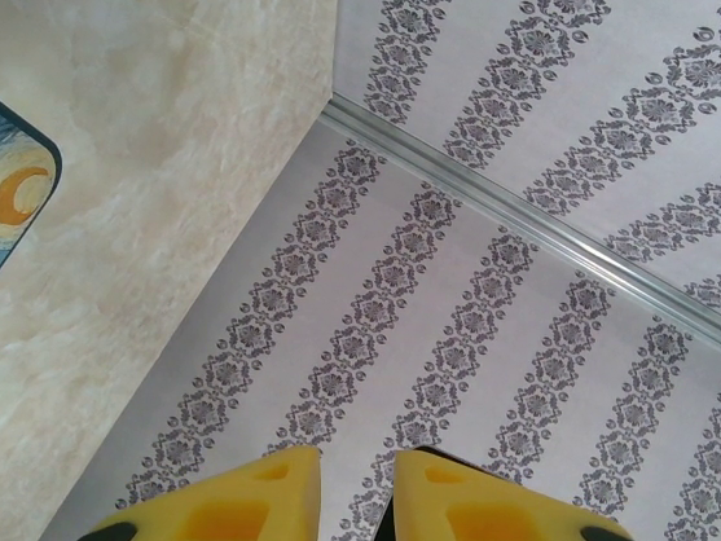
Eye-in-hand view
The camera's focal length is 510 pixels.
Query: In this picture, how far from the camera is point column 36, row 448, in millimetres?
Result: roughly 423 millimetres
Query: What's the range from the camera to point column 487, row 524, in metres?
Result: roughly 0.071 metres
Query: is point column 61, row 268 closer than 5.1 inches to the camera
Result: no
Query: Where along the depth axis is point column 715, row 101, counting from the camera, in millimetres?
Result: roughly 464 millimetres
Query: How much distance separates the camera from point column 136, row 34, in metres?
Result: roughly 0.274 metres
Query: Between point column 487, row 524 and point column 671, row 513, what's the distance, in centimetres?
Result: roughly 83.8 centimetres
